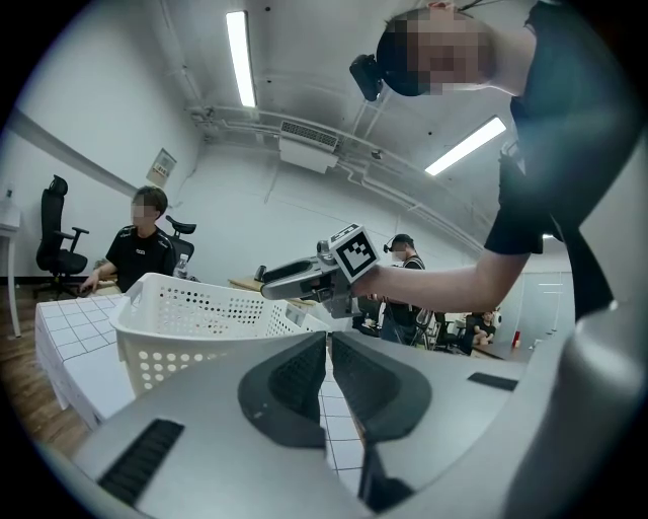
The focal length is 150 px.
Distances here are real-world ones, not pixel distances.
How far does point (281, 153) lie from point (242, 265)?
2.184 metres

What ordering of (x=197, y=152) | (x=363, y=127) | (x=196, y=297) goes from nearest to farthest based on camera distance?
(x=196, y=297), (x=363, y=127), (x=197, y=152)

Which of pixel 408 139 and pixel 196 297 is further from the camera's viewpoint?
pixel 408 139

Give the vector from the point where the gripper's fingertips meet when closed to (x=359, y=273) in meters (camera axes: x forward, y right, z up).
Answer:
(0.122, 0.046, 0.031)

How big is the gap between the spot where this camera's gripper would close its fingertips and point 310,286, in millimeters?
139

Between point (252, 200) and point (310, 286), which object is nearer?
point (310, 286)

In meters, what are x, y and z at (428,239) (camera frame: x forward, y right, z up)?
(3.214, 2.457, 0.448)

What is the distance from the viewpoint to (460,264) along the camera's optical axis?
11.057 feet

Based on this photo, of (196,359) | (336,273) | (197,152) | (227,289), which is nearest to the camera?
(196,359)

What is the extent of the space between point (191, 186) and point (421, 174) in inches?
189.88

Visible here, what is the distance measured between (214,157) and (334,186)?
2.744m

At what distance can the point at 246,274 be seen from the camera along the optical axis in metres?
2.592

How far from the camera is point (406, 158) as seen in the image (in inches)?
96.17

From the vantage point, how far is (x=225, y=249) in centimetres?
253.8

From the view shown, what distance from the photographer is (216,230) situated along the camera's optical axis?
8.261 feet

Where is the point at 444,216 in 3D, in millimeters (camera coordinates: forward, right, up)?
(3047, 2866, 1012)

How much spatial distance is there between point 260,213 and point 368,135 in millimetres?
2358

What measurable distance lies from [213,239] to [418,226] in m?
4.351

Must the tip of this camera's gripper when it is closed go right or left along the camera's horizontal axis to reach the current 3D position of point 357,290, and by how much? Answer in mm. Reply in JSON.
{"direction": "right", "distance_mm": 50}

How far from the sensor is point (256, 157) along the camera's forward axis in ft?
8.805

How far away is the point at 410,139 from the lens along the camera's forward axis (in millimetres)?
2024

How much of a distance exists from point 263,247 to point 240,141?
7.978 ft

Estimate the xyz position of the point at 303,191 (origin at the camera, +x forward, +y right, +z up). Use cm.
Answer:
(281.2, -42.9, 131.5)

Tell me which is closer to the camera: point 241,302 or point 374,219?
point 241,302

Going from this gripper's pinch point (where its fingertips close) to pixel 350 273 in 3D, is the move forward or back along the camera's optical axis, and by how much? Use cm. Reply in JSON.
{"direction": "forward", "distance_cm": 11.9}

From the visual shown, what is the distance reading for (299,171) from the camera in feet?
9.219

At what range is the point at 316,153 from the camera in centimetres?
226.0
